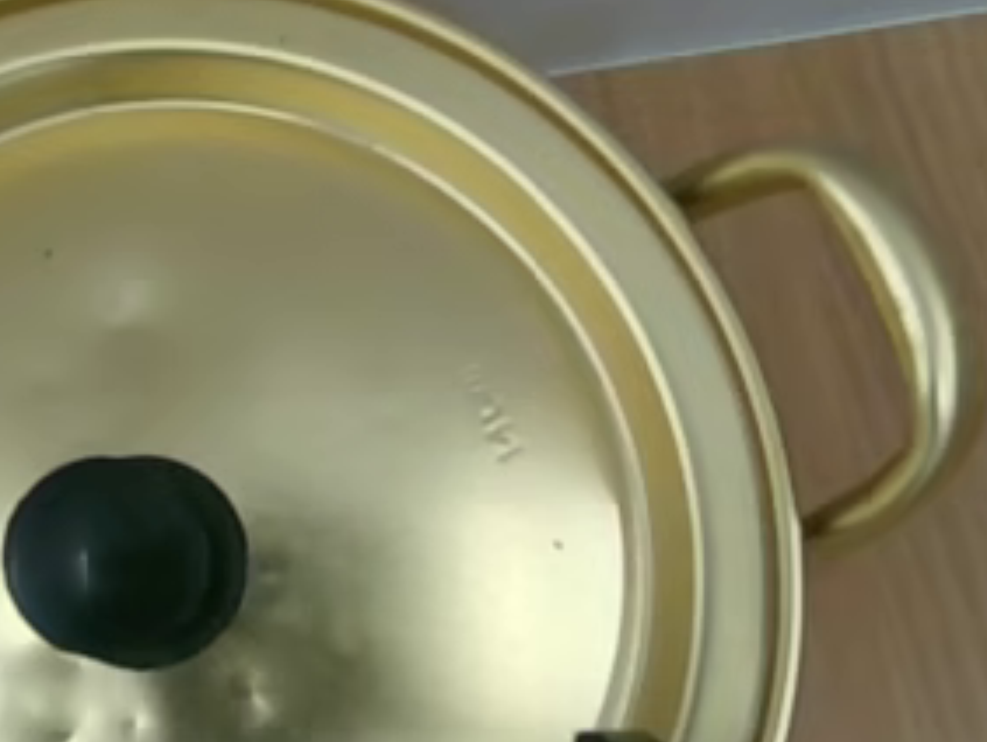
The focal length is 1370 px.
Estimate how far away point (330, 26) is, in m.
0.19
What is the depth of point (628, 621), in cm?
17.8
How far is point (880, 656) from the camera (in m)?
0.24
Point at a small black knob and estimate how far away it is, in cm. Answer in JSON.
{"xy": [120, 551], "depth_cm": 15.4}
